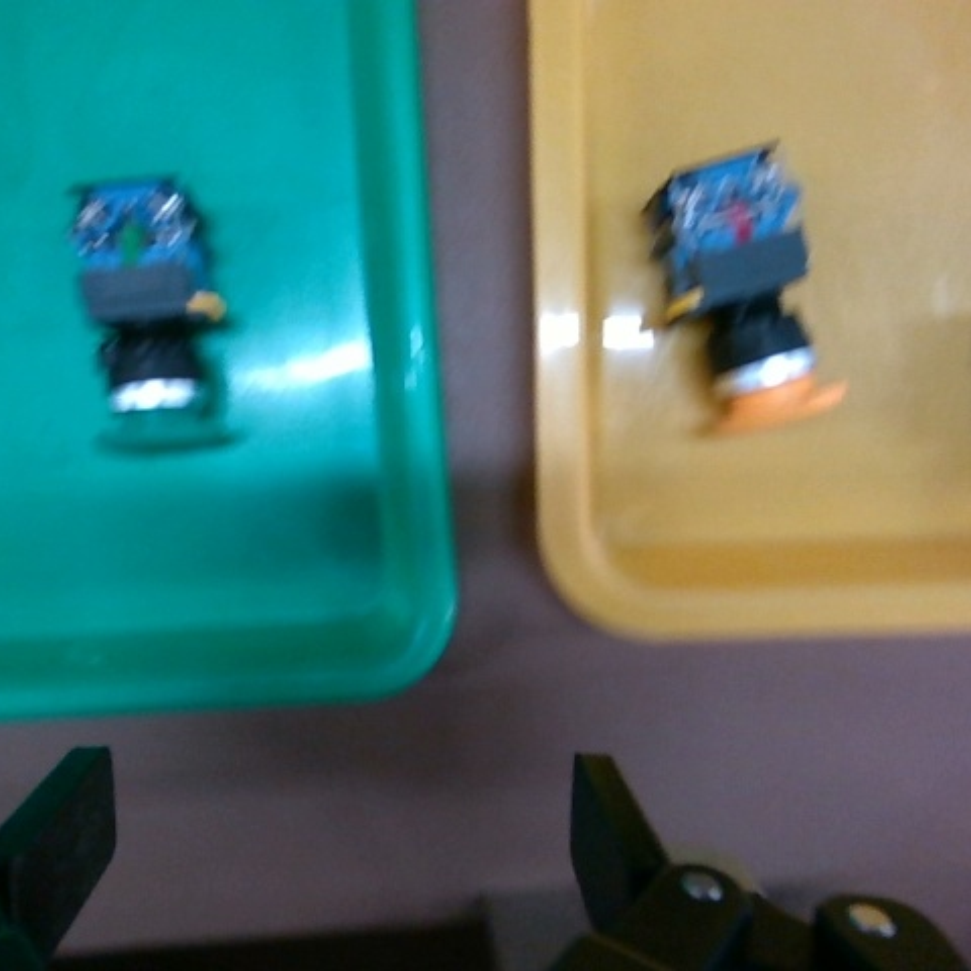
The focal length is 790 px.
Suppose a half-photo thumbnail must include the yellow tray at pixel [856, 520]. Which half, right or left, should it show?
Options: left | right
=> right
To remove the yellow tray at pixel [856, 520] from the shot by discarding one half, right or left, which half goes?
Options: right | left
=> right
